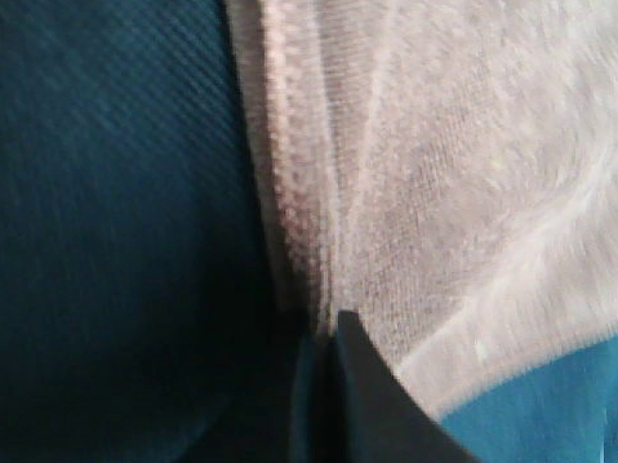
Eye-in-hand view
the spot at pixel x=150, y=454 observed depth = 4 in
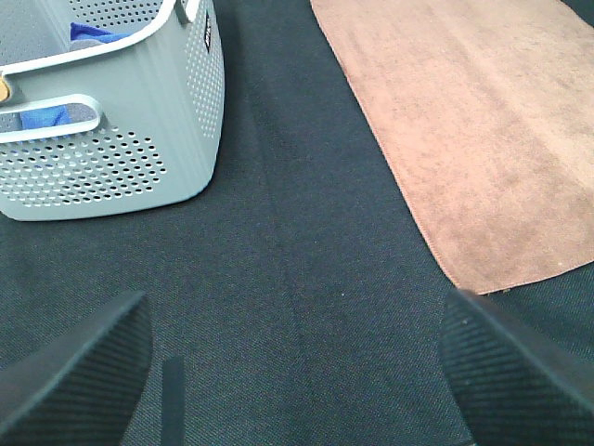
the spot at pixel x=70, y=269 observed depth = 18 in
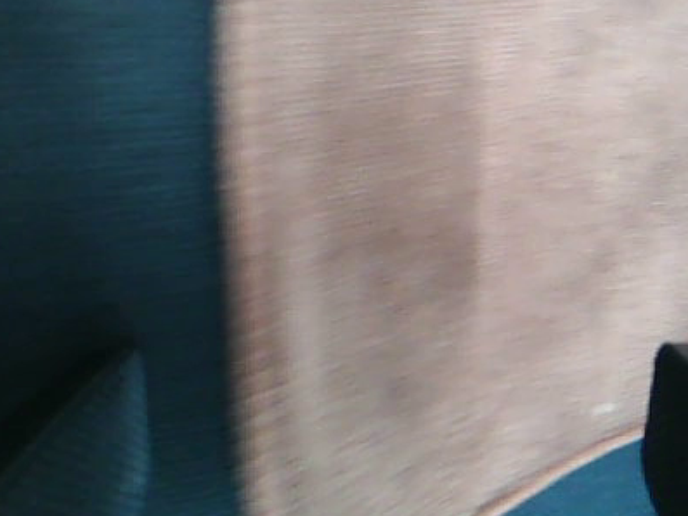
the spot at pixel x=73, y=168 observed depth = 4 in
